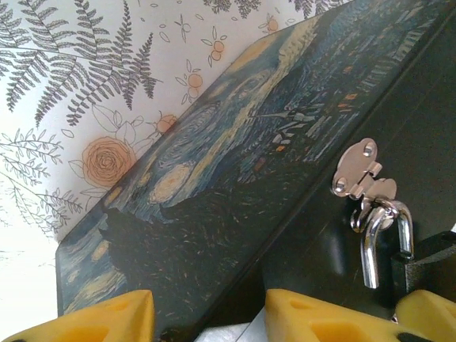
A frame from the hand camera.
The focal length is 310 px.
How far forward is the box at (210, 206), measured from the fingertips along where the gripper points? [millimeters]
Something like 41 mm.
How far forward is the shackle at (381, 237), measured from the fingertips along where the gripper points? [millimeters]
Something like 28 mm.
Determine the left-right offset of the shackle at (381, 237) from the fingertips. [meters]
Roughly 0.065 m right.
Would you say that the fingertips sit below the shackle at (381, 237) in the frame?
Yes.
